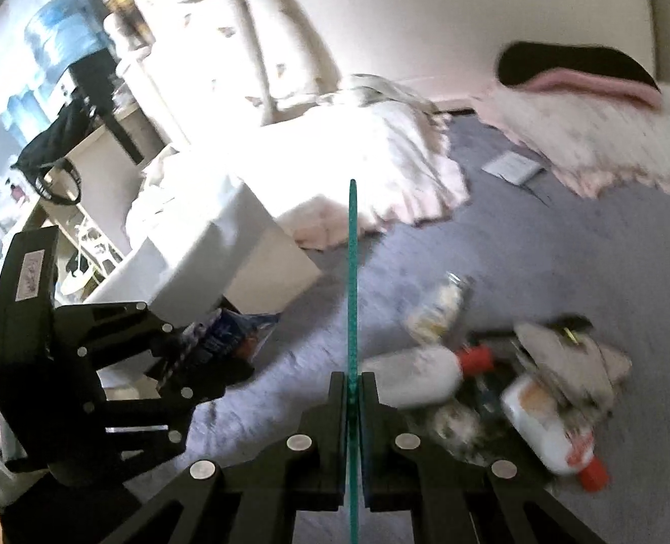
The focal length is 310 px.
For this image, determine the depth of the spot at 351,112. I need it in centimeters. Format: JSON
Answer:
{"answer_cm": 53.5}
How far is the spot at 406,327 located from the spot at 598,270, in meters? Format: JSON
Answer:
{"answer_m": 0.251}
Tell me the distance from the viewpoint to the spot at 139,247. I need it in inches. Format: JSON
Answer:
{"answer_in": 16.4}
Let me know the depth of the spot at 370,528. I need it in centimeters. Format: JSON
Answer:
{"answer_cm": 19.7}
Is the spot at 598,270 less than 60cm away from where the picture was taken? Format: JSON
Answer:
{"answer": true}
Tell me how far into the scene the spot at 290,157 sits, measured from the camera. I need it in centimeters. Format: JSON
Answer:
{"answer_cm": 55.8}
